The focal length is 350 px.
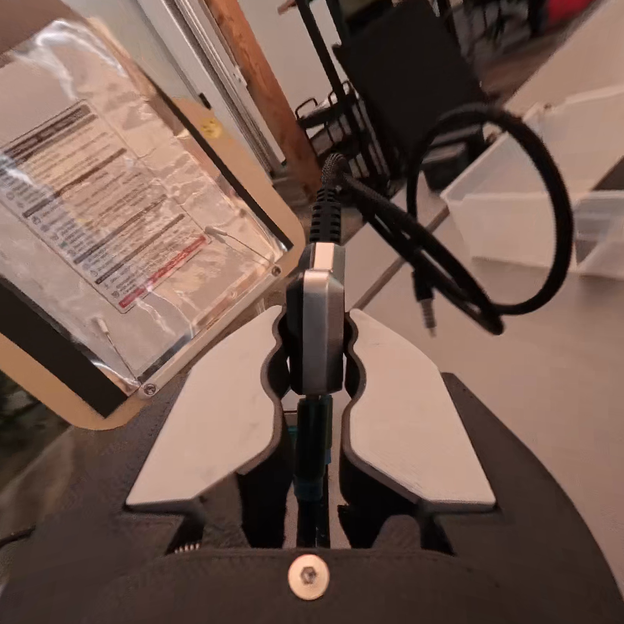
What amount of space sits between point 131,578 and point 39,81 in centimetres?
46.3

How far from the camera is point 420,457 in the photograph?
6.9 cm

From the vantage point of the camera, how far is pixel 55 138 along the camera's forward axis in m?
0.359

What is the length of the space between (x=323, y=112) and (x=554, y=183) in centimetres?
238.6

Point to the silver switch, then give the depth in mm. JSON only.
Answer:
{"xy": [320, 338], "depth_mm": 108}

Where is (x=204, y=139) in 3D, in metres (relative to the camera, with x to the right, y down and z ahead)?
(-0.123, -0.194, 0.418)

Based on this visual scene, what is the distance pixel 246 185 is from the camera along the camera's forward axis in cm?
43.4

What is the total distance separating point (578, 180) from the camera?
0.497m

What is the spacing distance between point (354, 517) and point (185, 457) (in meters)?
0.275

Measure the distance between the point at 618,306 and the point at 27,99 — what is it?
59.3 centimetres

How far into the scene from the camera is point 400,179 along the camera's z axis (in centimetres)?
266.5

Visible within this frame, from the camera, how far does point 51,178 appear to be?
1.167ft

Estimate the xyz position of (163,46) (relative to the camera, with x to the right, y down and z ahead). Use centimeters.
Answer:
(-140.6, -250.6, 355.9)

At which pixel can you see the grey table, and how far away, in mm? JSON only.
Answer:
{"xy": [578, 437], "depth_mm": 258}

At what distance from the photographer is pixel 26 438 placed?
9.110ft

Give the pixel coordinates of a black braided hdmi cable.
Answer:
[493, 213]

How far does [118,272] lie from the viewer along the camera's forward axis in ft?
1.225
